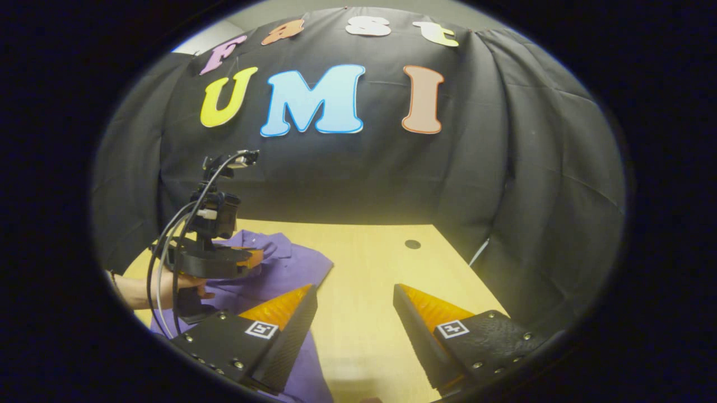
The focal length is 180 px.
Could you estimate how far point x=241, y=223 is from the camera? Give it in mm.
601

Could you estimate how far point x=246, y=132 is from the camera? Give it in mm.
520

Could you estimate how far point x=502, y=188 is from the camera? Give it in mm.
522

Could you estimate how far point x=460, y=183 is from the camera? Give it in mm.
577

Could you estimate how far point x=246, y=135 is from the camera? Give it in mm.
522

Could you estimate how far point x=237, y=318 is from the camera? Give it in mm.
65

